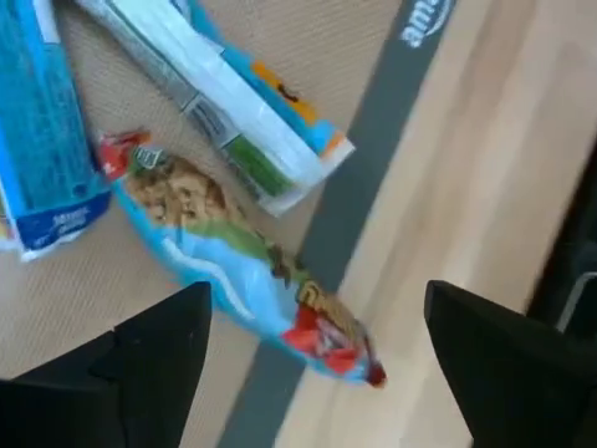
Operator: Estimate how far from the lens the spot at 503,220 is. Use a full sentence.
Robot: Looking through the camera, the spot at 503,220 is about 20.9 cm away.
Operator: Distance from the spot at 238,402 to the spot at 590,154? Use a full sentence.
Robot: The spot at 590,154 and the spot at 238,402 are 22.2 cm apart.
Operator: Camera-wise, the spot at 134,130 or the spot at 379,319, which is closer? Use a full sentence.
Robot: Between the spot at 379,319 and the spot at 134,130, the nearer to the camera turns out to be the spot at 134,130.
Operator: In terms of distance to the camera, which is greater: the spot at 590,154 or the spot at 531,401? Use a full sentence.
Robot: Between the spot at 590,154 and the spot at 531,401, the object deeper in the scene is the spot at 590,154.
